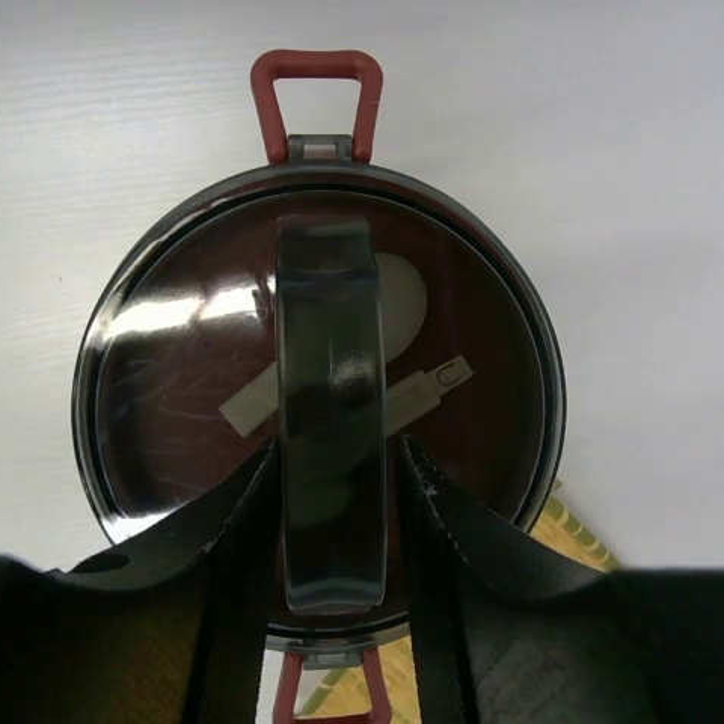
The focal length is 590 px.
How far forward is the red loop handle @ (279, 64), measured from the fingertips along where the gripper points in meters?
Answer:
About 0.098 metres.
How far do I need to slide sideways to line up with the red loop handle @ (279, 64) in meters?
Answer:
0.017 metres to the left.
